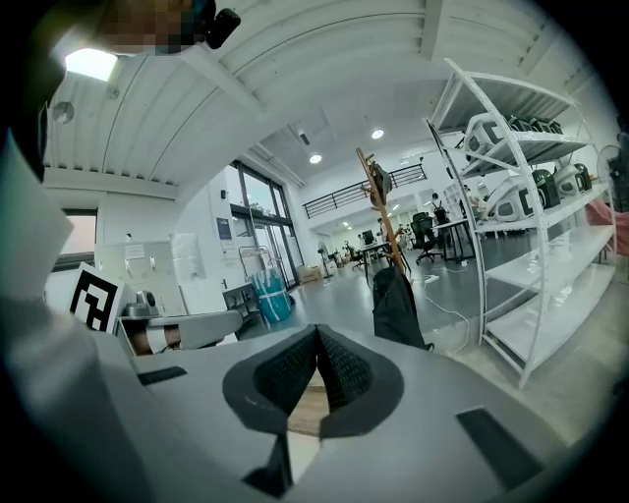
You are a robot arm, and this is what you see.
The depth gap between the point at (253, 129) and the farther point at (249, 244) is 2.41 m.
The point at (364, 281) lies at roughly 3.48 m from the camera.
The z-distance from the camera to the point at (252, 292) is 2.81 m.
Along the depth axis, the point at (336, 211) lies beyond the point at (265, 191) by 1.09 m.
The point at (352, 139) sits 5.14 m from the camera.
